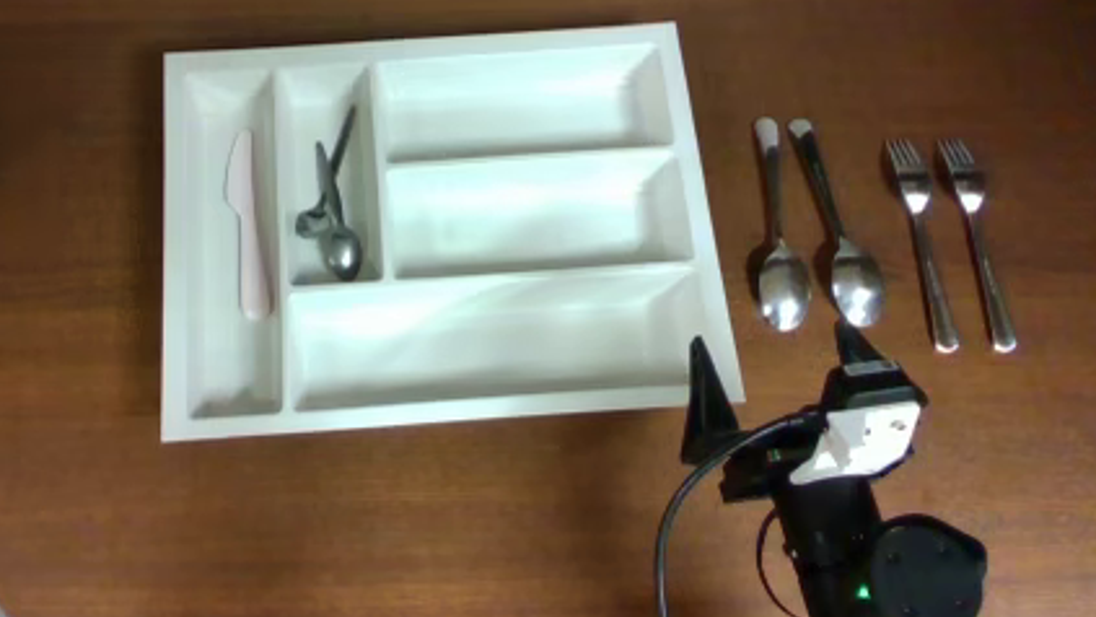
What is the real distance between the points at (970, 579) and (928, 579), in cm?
2.1
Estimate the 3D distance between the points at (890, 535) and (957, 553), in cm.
3.4
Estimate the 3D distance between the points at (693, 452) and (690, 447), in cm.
1.3
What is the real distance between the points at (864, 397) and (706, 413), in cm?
12.9
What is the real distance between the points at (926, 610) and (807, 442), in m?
0.129
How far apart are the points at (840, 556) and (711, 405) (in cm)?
11.0
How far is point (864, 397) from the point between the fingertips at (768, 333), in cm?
7.4
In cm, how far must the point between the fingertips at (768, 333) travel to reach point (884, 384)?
7.8
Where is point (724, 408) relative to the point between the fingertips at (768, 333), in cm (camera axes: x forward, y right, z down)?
-5.7, -4.5, 4.0
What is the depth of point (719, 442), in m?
0.700
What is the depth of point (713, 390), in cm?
72.7
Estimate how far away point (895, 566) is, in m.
0.602
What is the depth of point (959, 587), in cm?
59.6
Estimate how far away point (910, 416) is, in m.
0.733
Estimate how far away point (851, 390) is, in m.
0.772
